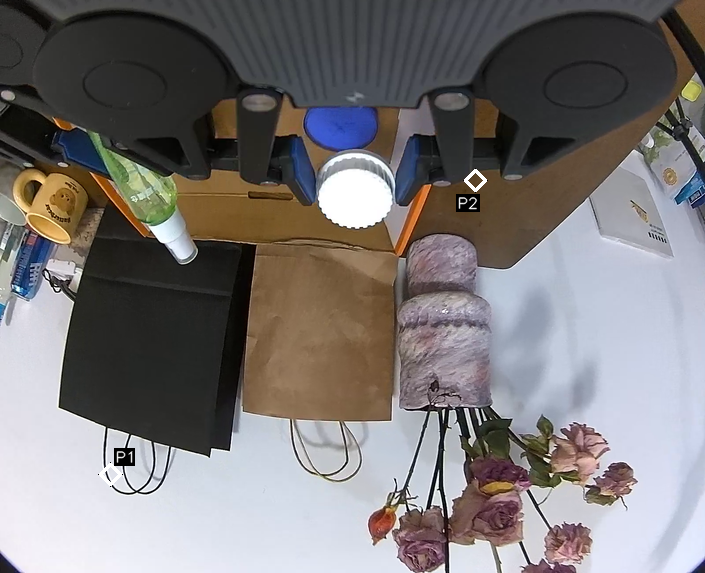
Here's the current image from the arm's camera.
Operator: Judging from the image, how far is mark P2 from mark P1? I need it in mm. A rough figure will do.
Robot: 701 mm
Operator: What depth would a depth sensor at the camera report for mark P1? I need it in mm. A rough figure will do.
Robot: 358 mm
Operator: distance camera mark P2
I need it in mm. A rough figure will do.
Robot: 351 mm
